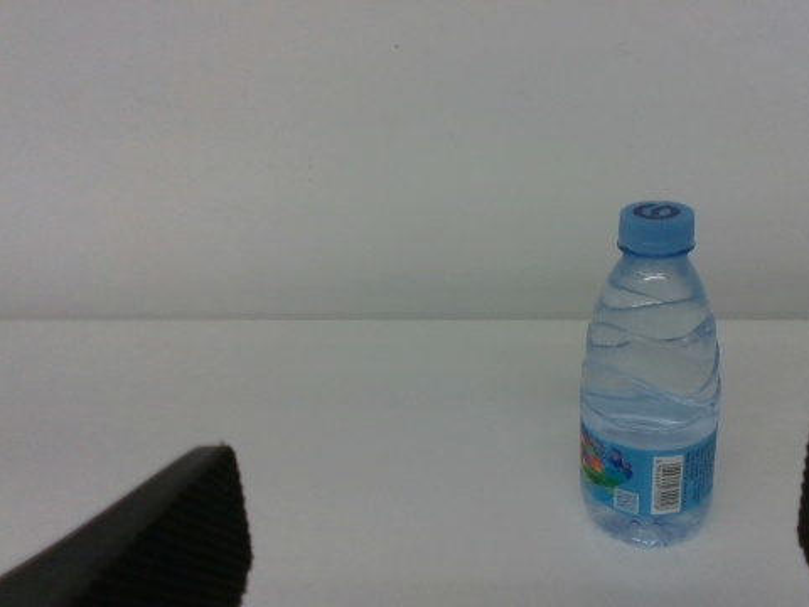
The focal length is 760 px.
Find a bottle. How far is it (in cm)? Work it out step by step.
Pixel: (658, 397)
Endpoints: (582, 371), (720, 375)
Span in the image = sqrt((720 - 582)^2 + (375 - 371)^2) = 138 px
Actual span: about 6.2 cm
Depth = focal length * actual span / span in the image = 760 * 6.2 / 138 = 34.1 cm
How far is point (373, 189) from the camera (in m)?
0.638
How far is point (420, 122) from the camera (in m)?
0.609
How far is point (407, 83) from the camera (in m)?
0.596
